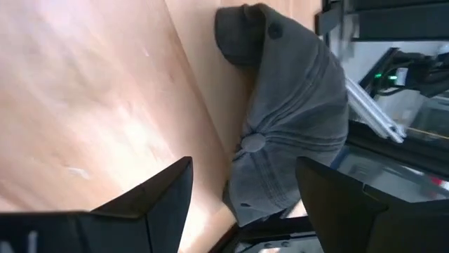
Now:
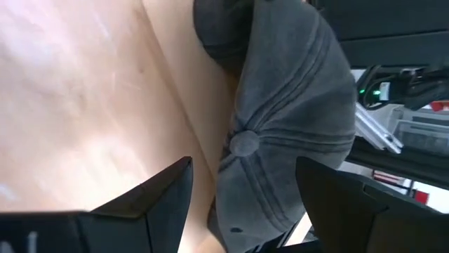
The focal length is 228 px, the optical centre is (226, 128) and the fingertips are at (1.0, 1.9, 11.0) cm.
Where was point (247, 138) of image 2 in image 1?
[256, 139]
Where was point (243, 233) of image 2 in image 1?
[251, 207]
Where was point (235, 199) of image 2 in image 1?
[244, 182]
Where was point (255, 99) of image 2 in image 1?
[262, 111]
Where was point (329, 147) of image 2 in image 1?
[323, 147]
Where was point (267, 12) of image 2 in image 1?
[274, 47]
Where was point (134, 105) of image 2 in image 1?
[167, 107]
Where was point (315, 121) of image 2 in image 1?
[312, 127]
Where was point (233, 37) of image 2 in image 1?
[249, 52]
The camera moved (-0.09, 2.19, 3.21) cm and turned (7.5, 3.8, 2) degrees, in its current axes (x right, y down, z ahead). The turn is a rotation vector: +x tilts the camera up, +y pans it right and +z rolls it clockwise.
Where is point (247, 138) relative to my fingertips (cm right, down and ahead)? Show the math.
In image 1: (256, 139)
Lens distortion: small
With the camera's turn undone = (256, 139) rotated by (-7.5, -3.8, -2) degrees = (242, 168)
Shift in y = 168 - 138 = 30 px
Pixels from centre = 168 - 128 = 40 px
Depth = (focal length × move down - pixels from centre × move ahead) / shift = (228 × 2.19 - 40 × 3.21) / 30 = (499.32 - 128.4) / 30 = 370.92 / 30 = 12.4 cm
Right of the camera = (x - centre x) × depth / focal length = (247 - 226) × 12.4 / 228 = 1.1 cm
Down from the camera = (y - centre y) × depth / focal length = (138 - 128) × 12.4 / 228 = 0.5 cm
From the fingertips = (right, down, depth) - fingertips = (1.1, 0.5, 12.4) - (1.0, 1.9, 11.0) = (0.1, -1.4, 1.4) cm
Between the fingers? no
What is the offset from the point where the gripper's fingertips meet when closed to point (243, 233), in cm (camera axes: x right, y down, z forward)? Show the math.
In image 1: (251, 207)
Lens distortion: small
With the camera's turn undone = (251, 207) rotated by (-7.5, -3.8, -2) degrees = (240, 241)
Shift in y = 241 - 233 = 8 px, too small to triangulate
Depth ≈ 16.5 cm
Right of the camera = (x - centre x) × depth / focal length = (243 - 226) × 16.5 / 228 = 1.2 cm
Down from the camera = (y - centre y) × depth / focal length = (233 - 128) × 16.5 / 228 = 7.6 cm
From the fingertips = (right, down, depth) - fingertips = (1.2, 7.6, 16.5) - (1.0, 1.9, 11.0) = (0.2, 5.7, 5.5) cm
Between the fingers? no
